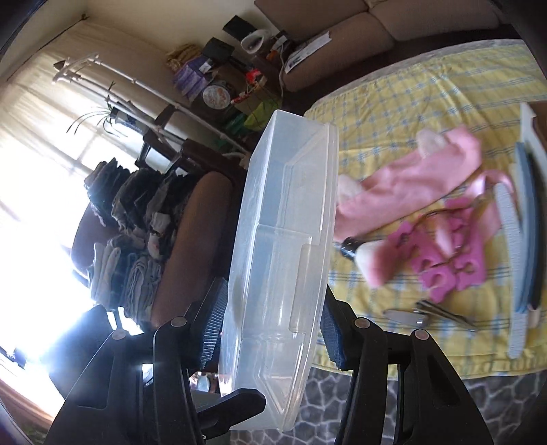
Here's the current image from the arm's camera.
Query: What is the Euclidean distance between the spot at (444, 232) and the spot at (114, 84) in mm? A rough figure will do. Use a full sentence.
Result: distance from the spot at (444, 232) to the spot at (114, 84) is roughly 1796 mm
Query: What is the Euclidean distance between the spot at (186, 191) and the spot at (152, 181) in mm? A rough figure will do. Use a full sentence.
Result: distance from the spot at (186, 191) to the spot at (152, 181) is roughly 176 mm
Query: What is the Euclidean distance between the spot at (153, 102) and the spot at (251, 143) in mm? A rough figure will do. Use a full sentence.
Result: distance from the spot at (153, 102) to the spot at (251, 143) is roughly 815 mm
Query: Which is nearer in depth, the spot at (114, 84) or the spot at (444, 232)? Use a full sentence.
Result: Between the spot at (114, 84) and the spot at (444, 232), the one that comes first in depth is the spot at (444, 232).
Query: I want to know how far the spot at (152, 181) is from the camera. In mm, please. A rough figure will do. Use a full sentence.
Result: Along the camera's viewing axis, the spot at (152, 181) is 812 mm out.
Query: What is the distance between the camera and the spot at (414, 253) in mm? A rough figure will do. Use a full sentence.
Result: Looking through the camera, the spot at (414, 253) is about 174 mm away.
Query: Which is at a greater distance from the camera, the spot at (186, 191) or the spot at (251, 143)? Use a full sentence.
Result: Between the spot at (186, 191) and the spot at (251, 143), the object deeper in the scene is the spot at (251, 143).
